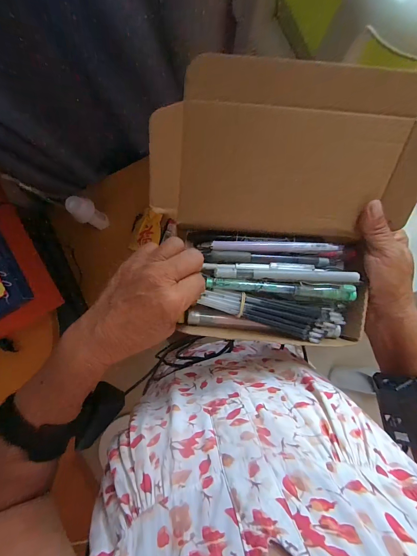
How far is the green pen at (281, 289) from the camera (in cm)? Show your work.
Edge pixels: (205, 286), (357, 294)
Physical size across the view ≈ 15.2 cm
Size in pixels = √((357 − 205)² + (294 − 286)²) = 152 px
Focal length ≈ 270 px
Distance = focal length × physical size / size in pixels = 270 × 15.2 / 152 = 27.0 cm
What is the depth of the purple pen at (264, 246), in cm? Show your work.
Edge pixels: (201, 244), (343, 249)
Physical size across the view ≈ 14.4 cm
Size in pixels = √((343 − 201)² + (249 − 244)²) = 142 px
Distance = focal length × physical size / size in pixels = 270 × 14.4 / 142 = 27.4 cm
